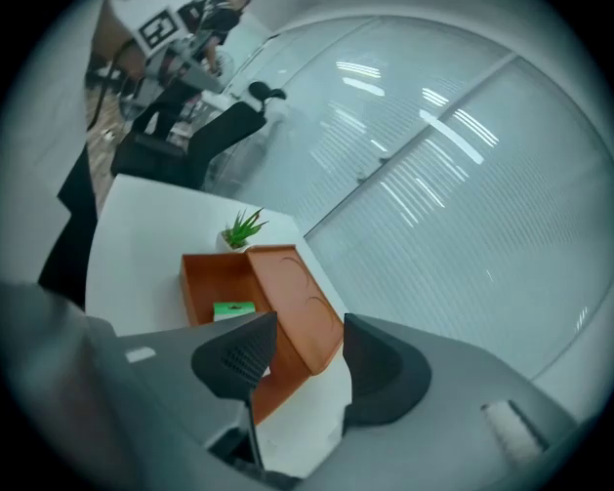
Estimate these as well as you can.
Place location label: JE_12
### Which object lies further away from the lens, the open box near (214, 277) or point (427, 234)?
point (427, 234)

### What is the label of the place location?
The place location label is JE_12.

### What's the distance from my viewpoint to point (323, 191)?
57.8cm

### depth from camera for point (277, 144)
79.4cm

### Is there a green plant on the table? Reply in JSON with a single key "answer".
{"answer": "yes"}

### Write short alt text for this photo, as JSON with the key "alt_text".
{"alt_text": "Fisheye view past a gripper of a white table with an open container and a small potted plant beside a glass partition."}

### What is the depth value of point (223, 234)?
26.9cm

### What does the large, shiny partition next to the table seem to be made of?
The partition seems to be made of glass.

